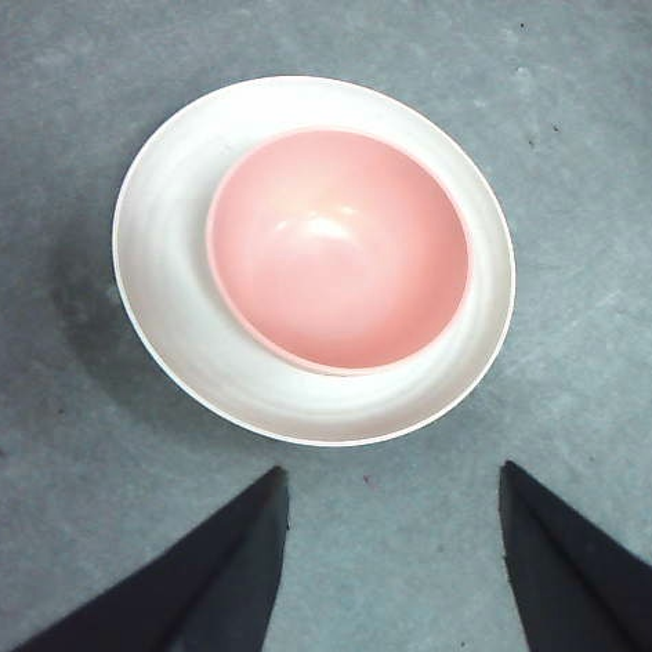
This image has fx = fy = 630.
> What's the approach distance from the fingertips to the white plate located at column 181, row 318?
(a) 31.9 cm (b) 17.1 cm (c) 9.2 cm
b
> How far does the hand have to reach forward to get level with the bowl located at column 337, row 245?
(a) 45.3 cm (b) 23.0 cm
b
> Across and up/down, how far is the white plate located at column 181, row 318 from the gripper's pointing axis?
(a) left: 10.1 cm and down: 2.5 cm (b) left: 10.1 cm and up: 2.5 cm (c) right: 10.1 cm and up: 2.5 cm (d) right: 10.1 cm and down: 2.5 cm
a
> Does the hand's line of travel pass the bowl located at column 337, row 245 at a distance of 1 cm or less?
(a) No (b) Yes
a
